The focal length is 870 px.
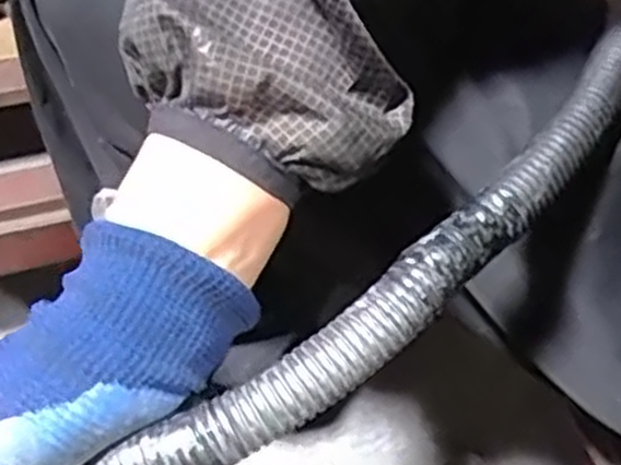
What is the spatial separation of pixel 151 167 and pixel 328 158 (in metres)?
0.058

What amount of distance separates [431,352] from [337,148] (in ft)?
1.593

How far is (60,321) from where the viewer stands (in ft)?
0.860

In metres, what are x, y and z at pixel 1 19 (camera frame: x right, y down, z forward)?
(-0.299, -0.207, 0.819)

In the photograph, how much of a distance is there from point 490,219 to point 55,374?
14.7 cm

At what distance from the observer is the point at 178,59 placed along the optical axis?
277 millimetres

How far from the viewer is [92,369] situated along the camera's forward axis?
0.838ft

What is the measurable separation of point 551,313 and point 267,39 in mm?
167

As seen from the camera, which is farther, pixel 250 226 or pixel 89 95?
pixel 89 95

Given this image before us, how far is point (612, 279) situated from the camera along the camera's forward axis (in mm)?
353

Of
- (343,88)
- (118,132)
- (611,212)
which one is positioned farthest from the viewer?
(118,132)

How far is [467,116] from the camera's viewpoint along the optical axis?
36.0 cm

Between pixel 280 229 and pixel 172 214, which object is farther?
pixel 280 229

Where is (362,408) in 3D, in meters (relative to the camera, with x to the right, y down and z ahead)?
(0.042, 0.144, 0.723)

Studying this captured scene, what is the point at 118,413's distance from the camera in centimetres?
25.9

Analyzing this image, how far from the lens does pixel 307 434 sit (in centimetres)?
70.0

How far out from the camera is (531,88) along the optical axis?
36.0 cm

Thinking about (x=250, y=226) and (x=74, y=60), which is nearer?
(x=250, y=226)

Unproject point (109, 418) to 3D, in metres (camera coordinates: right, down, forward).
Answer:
(-0.060, 0.056, 0.258)

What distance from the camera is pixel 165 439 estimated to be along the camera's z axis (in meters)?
0.262

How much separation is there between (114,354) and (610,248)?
0.200 metres

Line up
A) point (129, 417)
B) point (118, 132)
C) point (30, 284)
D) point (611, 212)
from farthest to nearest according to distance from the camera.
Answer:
point (30, 284), point (118, 132), point (611, 212), point (129, 417)

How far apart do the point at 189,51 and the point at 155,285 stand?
74mm
